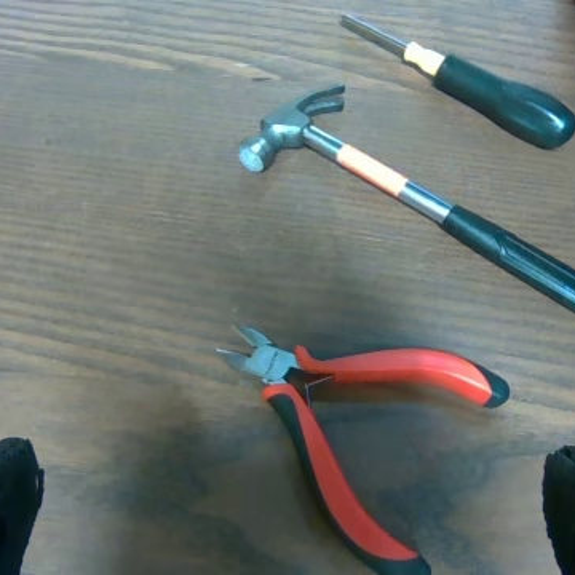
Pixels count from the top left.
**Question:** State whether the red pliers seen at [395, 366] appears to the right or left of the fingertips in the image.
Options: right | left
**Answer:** right

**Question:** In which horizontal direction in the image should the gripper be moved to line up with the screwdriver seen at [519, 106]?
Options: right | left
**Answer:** right

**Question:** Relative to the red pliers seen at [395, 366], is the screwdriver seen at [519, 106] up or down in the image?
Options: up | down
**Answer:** up

